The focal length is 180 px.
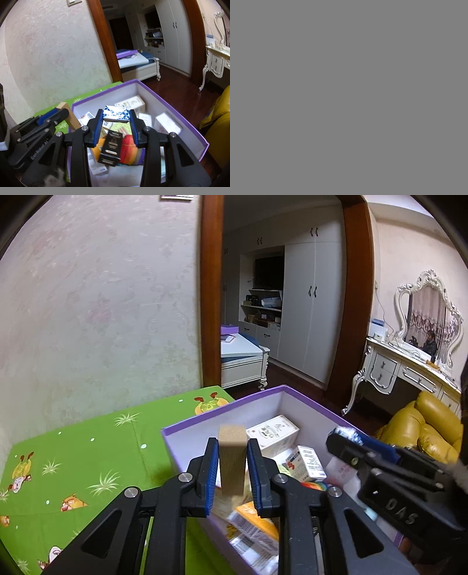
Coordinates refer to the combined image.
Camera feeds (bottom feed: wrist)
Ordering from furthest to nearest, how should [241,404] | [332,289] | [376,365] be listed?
1. [332,289]
2. [376,365]
3. [241,404]

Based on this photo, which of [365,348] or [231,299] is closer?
[365,348]

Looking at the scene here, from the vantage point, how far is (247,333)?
9.238ft

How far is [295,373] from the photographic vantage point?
87.77 inches

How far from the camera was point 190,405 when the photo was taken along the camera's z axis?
514mm

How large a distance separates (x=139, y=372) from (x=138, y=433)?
178 millimetres

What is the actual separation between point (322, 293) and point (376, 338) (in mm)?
748

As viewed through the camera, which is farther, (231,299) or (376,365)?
(231,299)

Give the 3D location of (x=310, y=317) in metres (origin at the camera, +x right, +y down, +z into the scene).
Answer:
(0.879, -0.875, 1.736)

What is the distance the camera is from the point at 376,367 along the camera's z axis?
1.11 m

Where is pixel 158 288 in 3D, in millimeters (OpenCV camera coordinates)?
(-192, -281, 379)

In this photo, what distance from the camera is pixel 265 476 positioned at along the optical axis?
0.08 meters

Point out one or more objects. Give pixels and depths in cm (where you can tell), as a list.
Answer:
- white carton (274, 432): 31.8 cm
- purple box (222, 413): 31.5 cm
- green cartoon-print table (73, 458)
- tan wooden block (232, 455): 11.4 cm

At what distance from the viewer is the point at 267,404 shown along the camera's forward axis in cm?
35.1

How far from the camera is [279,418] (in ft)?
1.14

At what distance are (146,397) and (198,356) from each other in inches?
8.11

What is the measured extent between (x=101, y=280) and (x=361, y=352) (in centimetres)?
174.5

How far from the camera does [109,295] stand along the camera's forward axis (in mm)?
317
